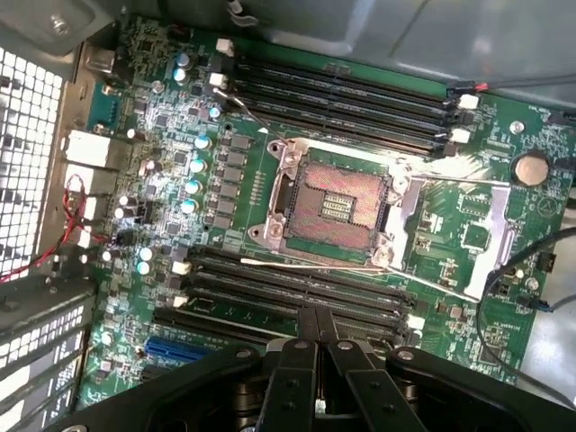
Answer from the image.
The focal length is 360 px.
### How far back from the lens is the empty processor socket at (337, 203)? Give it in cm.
23cm

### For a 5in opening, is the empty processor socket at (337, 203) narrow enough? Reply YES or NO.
YES

